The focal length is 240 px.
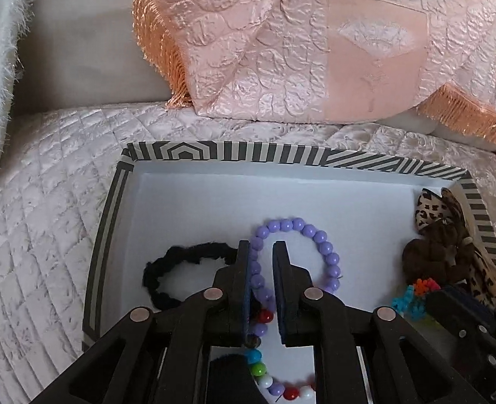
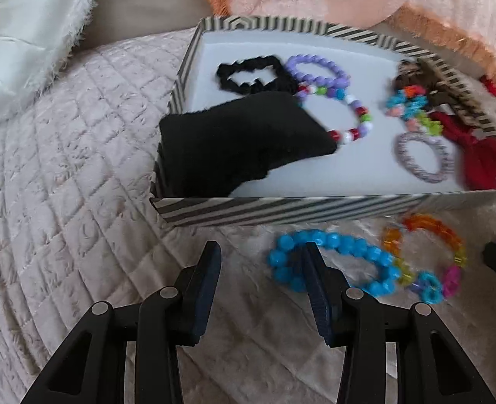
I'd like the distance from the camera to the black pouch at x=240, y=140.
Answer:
approximately 11.5 cm
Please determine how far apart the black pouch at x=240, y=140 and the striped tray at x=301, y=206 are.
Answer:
approximately 4.4 cm
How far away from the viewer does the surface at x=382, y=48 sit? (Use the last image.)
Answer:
approximately 22.5 cm
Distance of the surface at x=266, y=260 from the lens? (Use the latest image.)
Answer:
approximately 13.0 cm
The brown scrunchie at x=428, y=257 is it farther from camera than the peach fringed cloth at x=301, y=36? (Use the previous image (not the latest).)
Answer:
nope
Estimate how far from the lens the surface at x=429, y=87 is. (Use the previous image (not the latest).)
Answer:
approximately 17.1 cm
